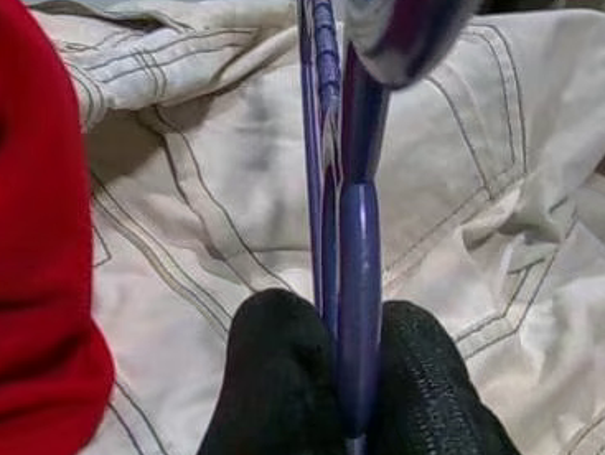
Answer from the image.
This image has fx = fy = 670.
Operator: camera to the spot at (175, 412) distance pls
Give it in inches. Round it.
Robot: ~7 inches
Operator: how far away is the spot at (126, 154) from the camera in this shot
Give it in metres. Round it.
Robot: ~0.28 metres
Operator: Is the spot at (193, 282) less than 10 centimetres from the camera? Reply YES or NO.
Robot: NO
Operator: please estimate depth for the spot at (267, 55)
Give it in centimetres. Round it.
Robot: ~33 centimetres
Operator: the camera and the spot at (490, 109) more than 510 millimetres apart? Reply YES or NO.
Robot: NO
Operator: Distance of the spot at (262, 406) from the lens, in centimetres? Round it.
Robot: ~7 centimetres
